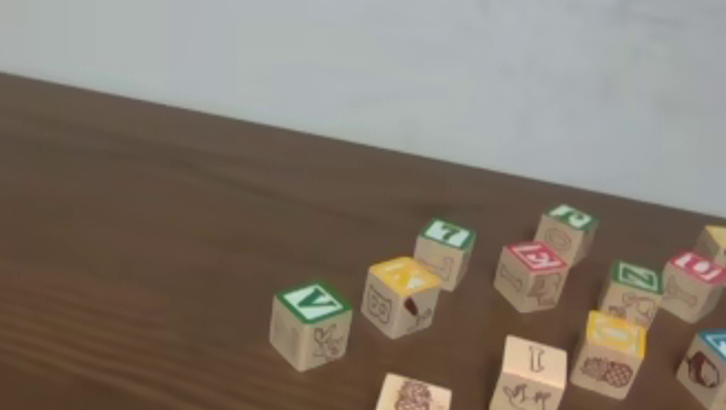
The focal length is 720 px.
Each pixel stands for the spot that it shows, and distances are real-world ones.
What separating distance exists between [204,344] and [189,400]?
41mm

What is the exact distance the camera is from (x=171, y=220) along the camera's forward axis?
1.545 feet

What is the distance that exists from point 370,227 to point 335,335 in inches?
6.00

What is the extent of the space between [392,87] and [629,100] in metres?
0.19

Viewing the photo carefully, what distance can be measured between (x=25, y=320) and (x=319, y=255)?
7.14 inches

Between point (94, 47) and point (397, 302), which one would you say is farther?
point (94, 47)

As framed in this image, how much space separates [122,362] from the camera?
34.5 centimetres

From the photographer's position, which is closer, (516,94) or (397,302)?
(397,302)

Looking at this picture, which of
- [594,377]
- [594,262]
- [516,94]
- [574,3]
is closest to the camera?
[594,377]

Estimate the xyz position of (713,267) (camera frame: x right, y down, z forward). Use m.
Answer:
(0.218, 0.040, 0.463)

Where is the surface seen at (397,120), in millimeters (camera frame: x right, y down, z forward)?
(28, -71, 623)

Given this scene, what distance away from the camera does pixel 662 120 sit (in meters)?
0.59

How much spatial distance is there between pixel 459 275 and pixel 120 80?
380 mm

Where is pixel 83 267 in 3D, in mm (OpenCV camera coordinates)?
(-165, 36, 410)

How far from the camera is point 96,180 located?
505 mm

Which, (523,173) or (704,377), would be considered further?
(523,173)

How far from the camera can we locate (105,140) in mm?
567

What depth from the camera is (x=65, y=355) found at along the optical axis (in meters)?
0.34

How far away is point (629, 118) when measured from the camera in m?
0.59

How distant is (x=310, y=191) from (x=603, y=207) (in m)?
0.24

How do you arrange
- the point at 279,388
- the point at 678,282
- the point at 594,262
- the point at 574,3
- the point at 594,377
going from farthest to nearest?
the point at 574,3 > the point at 594,262 > the point at 678,282 > the point at 594,377 > the point at 279,388

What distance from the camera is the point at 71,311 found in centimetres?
37.3

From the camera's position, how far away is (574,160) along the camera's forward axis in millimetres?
614
